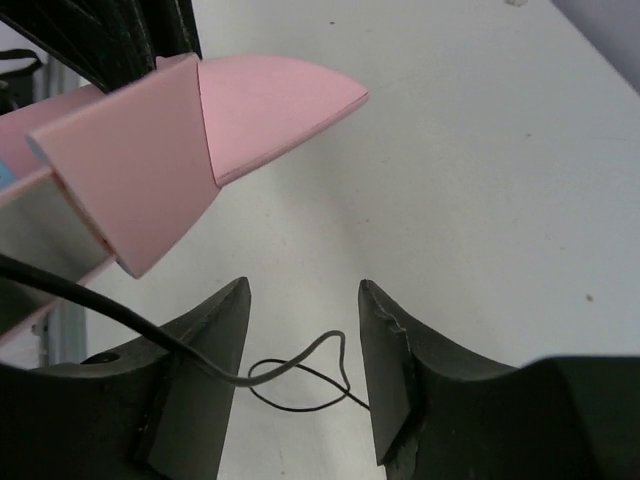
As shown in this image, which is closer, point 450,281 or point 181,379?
point 181,379

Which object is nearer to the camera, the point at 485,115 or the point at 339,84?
the point at 339,84

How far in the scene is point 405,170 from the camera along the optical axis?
0.454 meters

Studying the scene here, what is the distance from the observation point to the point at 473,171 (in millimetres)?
451

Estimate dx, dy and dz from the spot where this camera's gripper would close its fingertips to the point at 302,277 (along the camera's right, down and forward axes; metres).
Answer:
(-0.012, 0.015, 0.247)

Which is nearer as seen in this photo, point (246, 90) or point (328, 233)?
point (246, 90)

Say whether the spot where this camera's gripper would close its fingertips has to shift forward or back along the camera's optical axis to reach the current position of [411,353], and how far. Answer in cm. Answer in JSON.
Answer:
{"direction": "back", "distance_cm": 6.9}

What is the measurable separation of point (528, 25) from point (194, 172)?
26.00 inches

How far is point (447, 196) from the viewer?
436 mm

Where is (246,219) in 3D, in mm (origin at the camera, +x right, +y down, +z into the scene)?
(-81, -29, 429)

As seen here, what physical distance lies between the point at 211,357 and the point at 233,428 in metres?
0.277

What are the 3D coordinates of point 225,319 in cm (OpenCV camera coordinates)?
(-2.6, 2.0, 10.9)

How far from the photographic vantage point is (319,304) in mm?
384

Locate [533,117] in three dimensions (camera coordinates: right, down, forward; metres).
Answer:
(0.267, -0.161, 0.486)

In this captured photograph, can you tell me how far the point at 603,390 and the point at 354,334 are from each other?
34.5 centimetres

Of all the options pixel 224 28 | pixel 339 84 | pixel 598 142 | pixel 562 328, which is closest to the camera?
pixel 339 84

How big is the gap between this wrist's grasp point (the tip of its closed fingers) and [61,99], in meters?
0.125

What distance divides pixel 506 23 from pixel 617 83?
17.4 cm

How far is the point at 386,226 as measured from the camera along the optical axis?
0.421 meters

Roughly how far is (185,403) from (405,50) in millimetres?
580

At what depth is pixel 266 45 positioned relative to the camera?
0.559m

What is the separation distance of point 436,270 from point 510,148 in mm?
191

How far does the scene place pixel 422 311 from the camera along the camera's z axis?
0.378 metres

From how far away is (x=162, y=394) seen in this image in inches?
2.59

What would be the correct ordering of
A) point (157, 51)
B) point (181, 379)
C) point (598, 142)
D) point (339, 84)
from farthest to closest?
point (598, 142)
point (157, 51)
point (339, 84)
point (181, 379)

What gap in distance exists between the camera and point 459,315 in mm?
375

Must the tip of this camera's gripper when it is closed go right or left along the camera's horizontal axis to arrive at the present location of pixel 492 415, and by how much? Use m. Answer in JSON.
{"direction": "right", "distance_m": 0.027}
